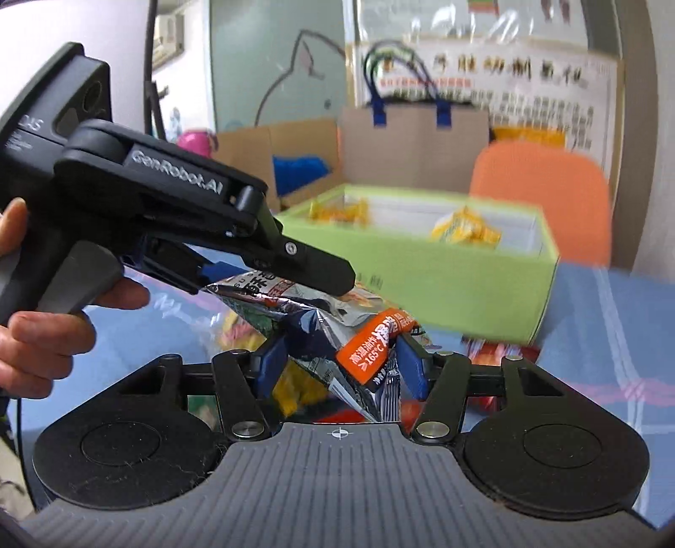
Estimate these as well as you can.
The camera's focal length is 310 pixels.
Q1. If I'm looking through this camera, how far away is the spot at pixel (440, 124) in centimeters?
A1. About 74.0 centimeters

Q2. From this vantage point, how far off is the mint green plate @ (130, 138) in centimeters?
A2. Not visible

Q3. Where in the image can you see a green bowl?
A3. Green bowl not visible

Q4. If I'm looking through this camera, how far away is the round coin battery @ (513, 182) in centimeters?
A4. Round coin battery not found

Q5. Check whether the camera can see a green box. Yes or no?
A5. Yes

